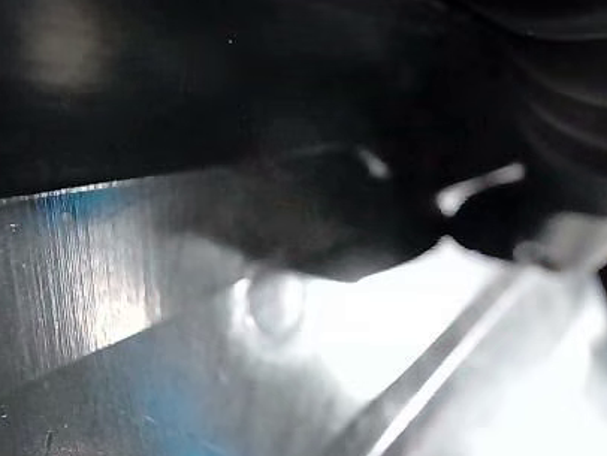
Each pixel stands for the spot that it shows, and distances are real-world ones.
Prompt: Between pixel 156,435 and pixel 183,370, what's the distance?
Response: 0.012 meters.

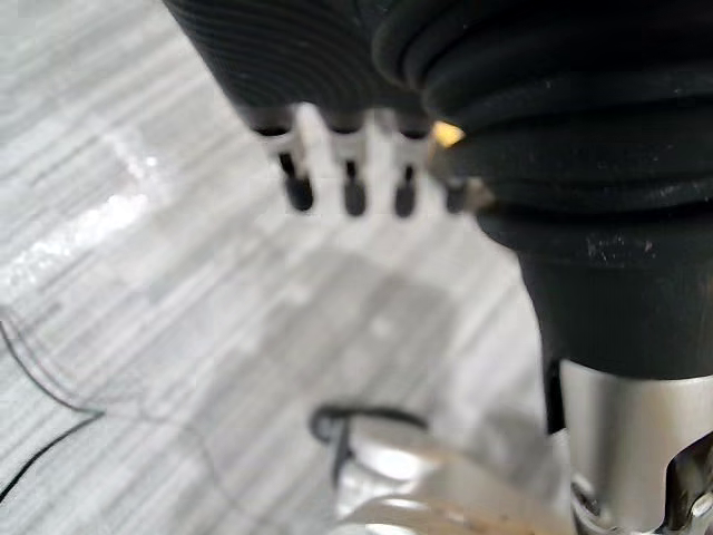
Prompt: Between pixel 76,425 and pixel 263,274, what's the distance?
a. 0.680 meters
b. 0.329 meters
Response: b

